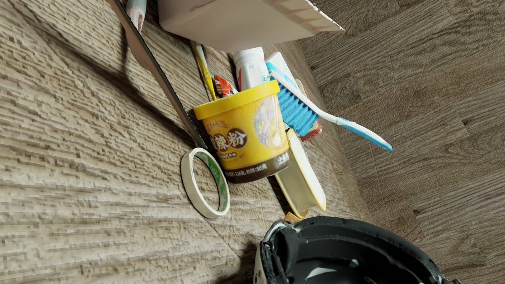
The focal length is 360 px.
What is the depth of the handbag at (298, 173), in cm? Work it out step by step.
Edges: (288, 129), (324, 211)
Actual span ≈ 18.4 cm
Apparent span = √((324 − 288)² + (211 − 129)²) = 90 px
Depth = focal length × actual span / apparent span = 360 × 18.4 / 90 = 73.6 cm
